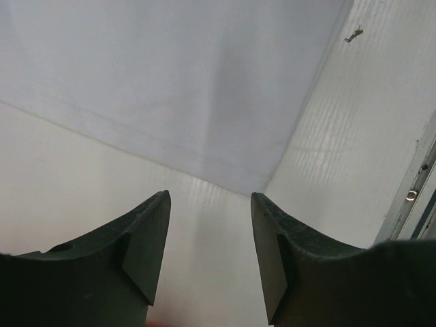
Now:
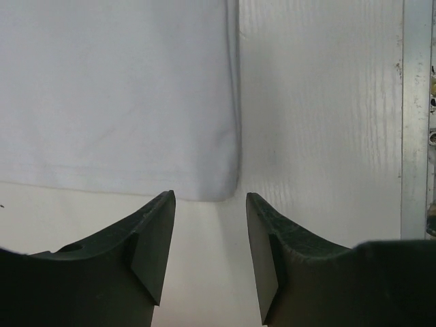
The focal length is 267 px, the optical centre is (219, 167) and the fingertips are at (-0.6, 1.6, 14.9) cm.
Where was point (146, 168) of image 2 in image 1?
[190, 147]
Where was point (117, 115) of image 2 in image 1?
[181, 91]
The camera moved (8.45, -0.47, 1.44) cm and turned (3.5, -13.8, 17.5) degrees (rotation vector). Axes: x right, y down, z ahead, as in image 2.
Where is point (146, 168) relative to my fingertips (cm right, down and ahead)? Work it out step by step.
Same point in image 1: (190, 147)
Lens distortion: small
Without the rotation = (190, 147) rotated by (-3.5, 13.8, -17.5) degrees = (251, 163)
Parallax in x = 251 - 146 = 105 px
Pixels from centre = 251 - 219 = 32 px
Depth = (focal length · move right - pixels from centre · move ahead) / parallax = (267 · 8.45 - 32 · 1.44) / 105 = (2256.15 - 46.08) / 105 = 2210.07 / 105 = 21.0 cm
Right of the camera = (x - centre x) · depth / focal length = (146 - 219) · 21.0 / 267 = -5.7 cm
Down from the camera = (y - centre y) · depth / focal length = (168 - 167) · 21.0 / 267 = 0.1 cm
From the fingertips = (right, down, depth) - fingertips = (-5.7, 0.1, 21.0) - (-0.6, 1.6, 14.9) = (-5.1, -1.5, 6.1) cm
Between the fingers? no
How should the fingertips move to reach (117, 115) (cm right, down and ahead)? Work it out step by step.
Same point in image 1: (181, 91)
Lens distortion: small
Without the rotation = (181, 91) rotated by (-3.5, 13.8, -17.5) degrees = (227, 114)
Parallax in x = 227 - 117 = 110 px
Pixels from centre = 227 - 219 = 8 px
Depth = (focal length · move right - pixels from centre · move ahead) / parallax = (267 · 8.45 - 8 · 1.44) / 110 = (2256.15 - 11.52) / 110 = 2244.63 / 110 = 20.4 cm
Right of the camera = (x - centre x) · depth / focal length = (117 - 219) · 20.4 / 267 = -7.8 cm
Down from the camera = (y - centre y) · depth / focal length = (115 - 167) · 20.4 / 267 = -4.0 cm
From the fingertips = (right, down, depth) - fingertips = (-7.8, -4.0, 20.4) - (-0.6, 1.6, 14.9) = (-7.2, -5.6, 5.5) cm
Between the fingers? no
